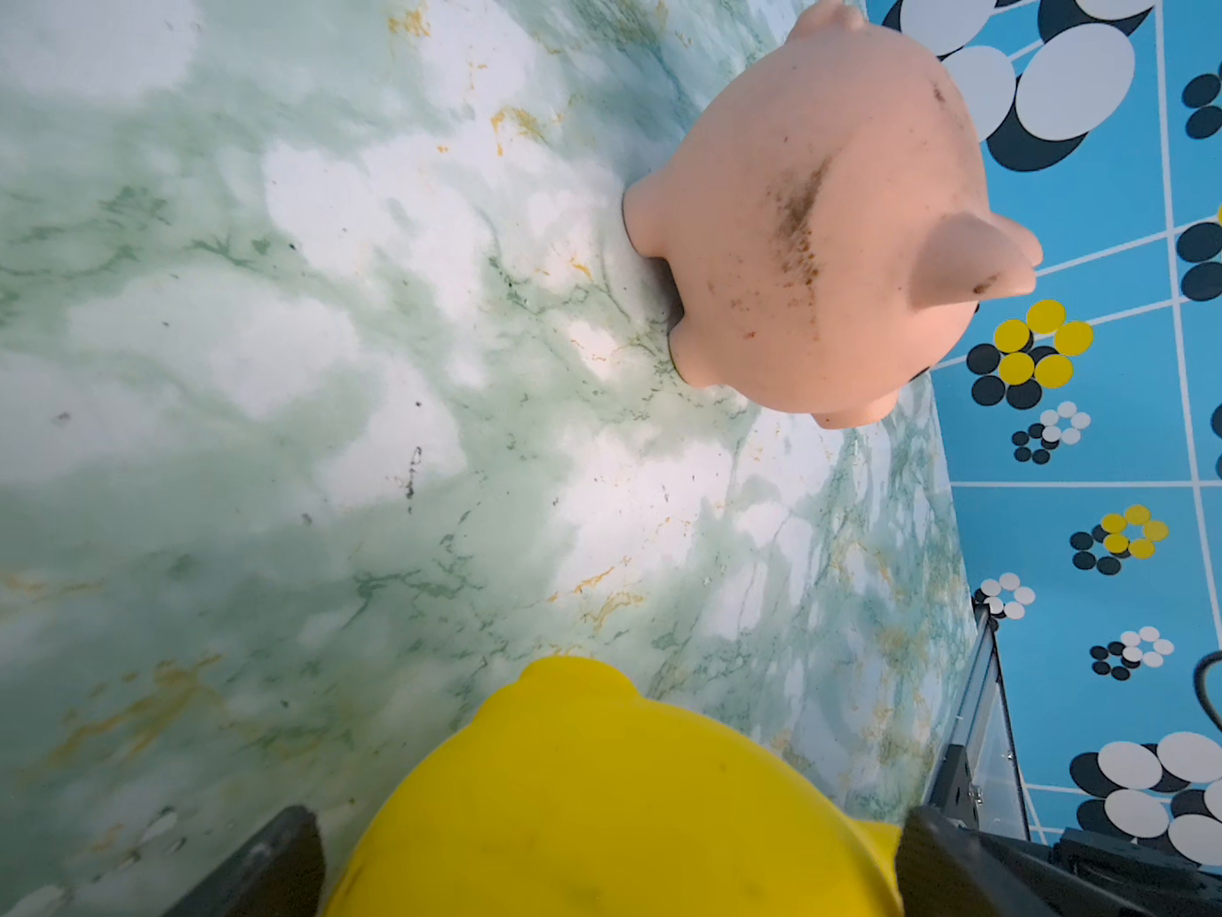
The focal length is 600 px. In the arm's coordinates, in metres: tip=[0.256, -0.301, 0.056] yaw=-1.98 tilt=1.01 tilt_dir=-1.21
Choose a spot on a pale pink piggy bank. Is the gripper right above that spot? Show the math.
Pale pink piggy bank: pixel (830, 238)
Where the gripper would land: (595, 840)
Error right in the picture ≈ 0.086 m
Error up in the picture ≈ 0.132 m
Picture right, in the arm's axes = (cos(yaw), sin(yaw)) = (cos(-1.98), sin(-1.98)) = (-0.398, -0.917)
Picture up, in the arm's axes = (-sin(yaw), cos(yaw)) = (0.917, -0.398)
Move = error right × picture right + error up × picture up = 0.086 × (-0.398, -0.917) + 0.132 × (0.917, -0.398) = (0.087, -0.131) m
Goal = tip + move = (0.256, -0.301) + (0.087, -0.131) = (0.343, -0.432) m
Length of the move = √(0.087² + (-0.131)²) = 0.157 m
Lined up (within 0.02 m)? 0.157 ≥ 0.02, so no
